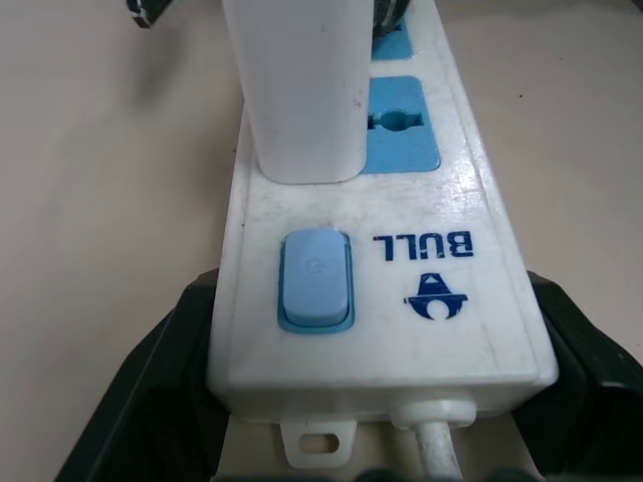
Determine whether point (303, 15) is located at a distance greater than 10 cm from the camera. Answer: Nope.
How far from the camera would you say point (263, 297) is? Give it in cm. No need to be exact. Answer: 7 cm.
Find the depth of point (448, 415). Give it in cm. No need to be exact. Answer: 7 cm.
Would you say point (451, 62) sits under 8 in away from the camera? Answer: Yep.
